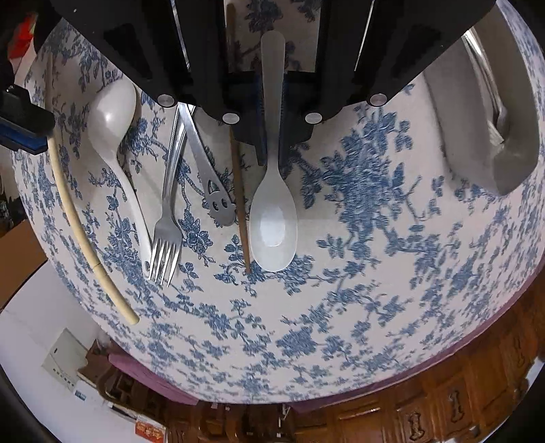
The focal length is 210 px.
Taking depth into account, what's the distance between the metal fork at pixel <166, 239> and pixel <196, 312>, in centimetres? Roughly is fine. 9 centimetres.
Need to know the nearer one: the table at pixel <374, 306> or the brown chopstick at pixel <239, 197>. The brown chopstick.
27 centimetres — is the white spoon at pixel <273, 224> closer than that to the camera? Yes.
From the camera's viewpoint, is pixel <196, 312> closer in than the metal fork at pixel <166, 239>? No.
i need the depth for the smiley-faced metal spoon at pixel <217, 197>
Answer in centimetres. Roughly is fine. 14 centimetres.
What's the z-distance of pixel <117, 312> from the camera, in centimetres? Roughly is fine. 22 centimetres.
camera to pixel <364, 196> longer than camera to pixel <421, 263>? No.
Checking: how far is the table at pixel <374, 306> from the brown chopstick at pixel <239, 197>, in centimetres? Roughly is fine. 18 centimetres.
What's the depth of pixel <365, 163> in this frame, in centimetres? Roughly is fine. 13 centimetres.
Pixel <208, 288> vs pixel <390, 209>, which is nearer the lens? Pixel <390, 209>.
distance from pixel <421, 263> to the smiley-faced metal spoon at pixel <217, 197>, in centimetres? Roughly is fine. 20 centimetres.
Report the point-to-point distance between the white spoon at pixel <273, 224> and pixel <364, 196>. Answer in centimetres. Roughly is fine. 7 centimetres.
